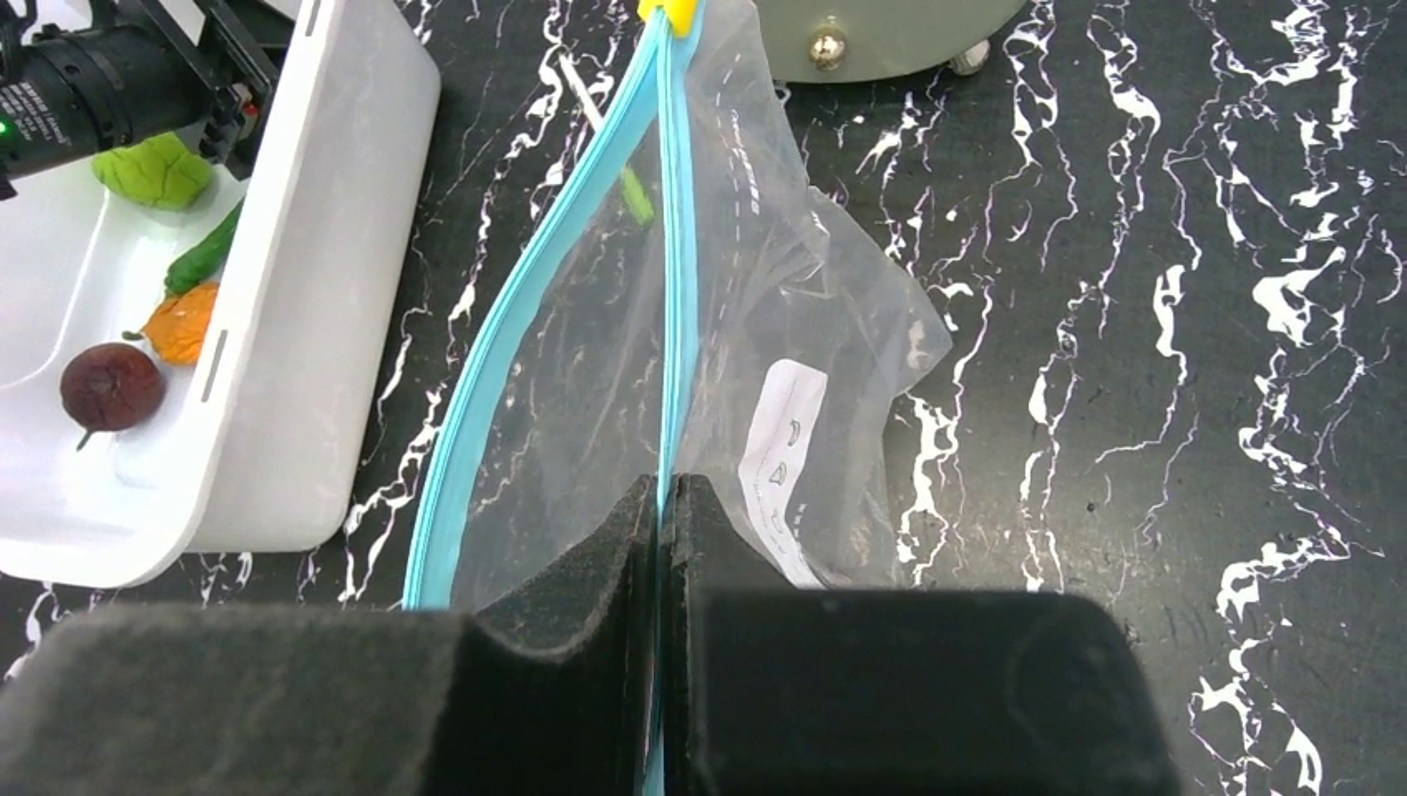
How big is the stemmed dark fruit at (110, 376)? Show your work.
Real size: about 6.3 cm
Edge pixels: (102, 343), (124, 430)
Size in the image = sqrt((124 - 102)^2 + (430 - 343)^2) = 90 px
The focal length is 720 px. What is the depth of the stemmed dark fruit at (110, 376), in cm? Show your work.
Depth = focal length * real size / size in the image = 720 * 6.3 / 90 = 50.4 cm
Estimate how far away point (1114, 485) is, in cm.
36.4
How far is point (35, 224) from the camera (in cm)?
52.1
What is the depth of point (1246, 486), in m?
0.35
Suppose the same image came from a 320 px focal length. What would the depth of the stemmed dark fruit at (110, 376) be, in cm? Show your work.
Depth = focal length * real size / size in the image = 320 * 6.3 / 90 = 22.4 cm
